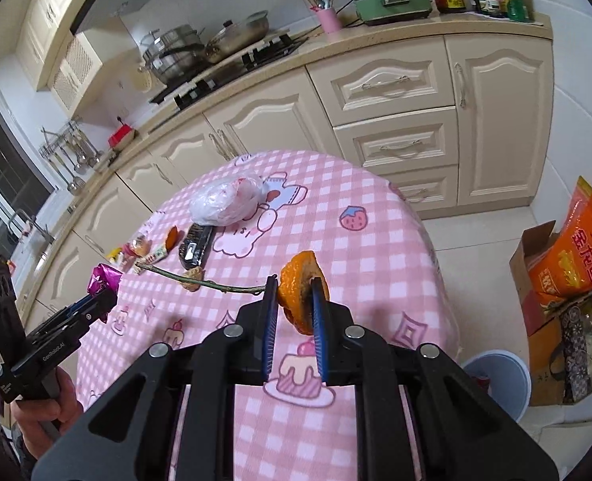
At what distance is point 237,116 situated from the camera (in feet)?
2.41

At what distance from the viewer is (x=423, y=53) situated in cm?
43.8

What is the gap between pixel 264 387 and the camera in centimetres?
15.9

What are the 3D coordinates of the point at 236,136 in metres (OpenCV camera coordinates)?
(-0.215, -0.367, 0.804)

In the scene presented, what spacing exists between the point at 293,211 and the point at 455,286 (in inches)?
31.48

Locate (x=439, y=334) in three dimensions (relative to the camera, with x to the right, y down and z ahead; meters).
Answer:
(0.093, 0.063, 0.133)

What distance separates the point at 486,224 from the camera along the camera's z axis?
2.657 ft

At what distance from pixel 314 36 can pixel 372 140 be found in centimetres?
57.9

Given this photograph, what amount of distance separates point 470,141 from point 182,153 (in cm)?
109.9

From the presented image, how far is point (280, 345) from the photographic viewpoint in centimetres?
17.7

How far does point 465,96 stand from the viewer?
491mm

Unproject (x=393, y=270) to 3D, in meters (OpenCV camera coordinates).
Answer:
(0.073, 0.023, 0.174)

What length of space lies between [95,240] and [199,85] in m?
0.96

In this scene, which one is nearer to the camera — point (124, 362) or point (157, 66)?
point (124, 362)

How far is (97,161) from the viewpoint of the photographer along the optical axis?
1361mm

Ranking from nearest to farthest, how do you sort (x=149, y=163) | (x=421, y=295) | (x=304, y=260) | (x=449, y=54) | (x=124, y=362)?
(x=304, y=260), (x=421, y=295), (x=124, y=362), (x=449, y=54), (x=149, y=163)

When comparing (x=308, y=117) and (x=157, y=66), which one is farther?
(x=157, y=66)

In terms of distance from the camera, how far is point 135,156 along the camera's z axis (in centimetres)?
97.7

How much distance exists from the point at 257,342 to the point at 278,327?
0.11 meters

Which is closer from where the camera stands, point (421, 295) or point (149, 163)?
point (421, 295)

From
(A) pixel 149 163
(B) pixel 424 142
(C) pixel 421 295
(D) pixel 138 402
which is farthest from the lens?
(A) pixel 149 163

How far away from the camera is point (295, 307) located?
11.0 centimetres

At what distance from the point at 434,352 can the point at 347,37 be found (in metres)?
0.72
